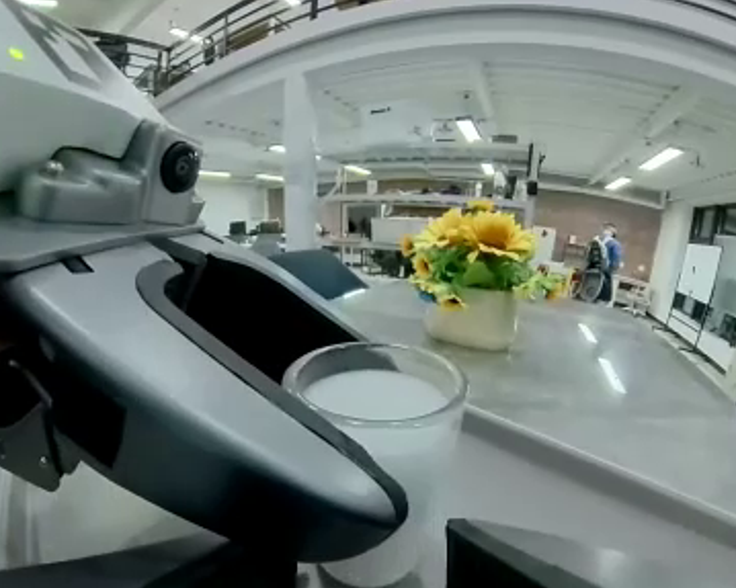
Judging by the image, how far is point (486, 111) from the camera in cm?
356.2

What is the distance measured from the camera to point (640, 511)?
10.4 cm

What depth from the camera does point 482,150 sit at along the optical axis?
2390 mm

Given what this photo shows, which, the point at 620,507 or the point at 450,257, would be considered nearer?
the point at 620,507

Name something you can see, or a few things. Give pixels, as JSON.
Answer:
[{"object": "cup", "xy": [378, 457]}]

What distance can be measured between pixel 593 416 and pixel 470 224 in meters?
0.258

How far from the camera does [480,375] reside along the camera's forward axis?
0.307m

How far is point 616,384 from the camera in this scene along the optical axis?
0.295 m

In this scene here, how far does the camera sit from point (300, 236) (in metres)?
3.073

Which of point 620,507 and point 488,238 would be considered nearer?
point 620,507

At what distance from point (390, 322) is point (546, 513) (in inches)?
15.21

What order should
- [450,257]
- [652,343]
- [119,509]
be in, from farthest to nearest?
[652,343] > [450,257] > [119,509]

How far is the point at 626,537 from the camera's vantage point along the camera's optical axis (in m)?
0.093

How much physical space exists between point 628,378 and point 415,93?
4063 millimetres

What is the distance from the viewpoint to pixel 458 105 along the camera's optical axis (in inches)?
145.78

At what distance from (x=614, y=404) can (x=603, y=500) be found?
179 millimetres

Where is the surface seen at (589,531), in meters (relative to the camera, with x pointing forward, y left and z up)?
(0.103, -0.112, -0.111)

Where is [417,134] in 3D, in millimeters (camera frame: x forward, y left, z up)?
(2560, -404, 1357)
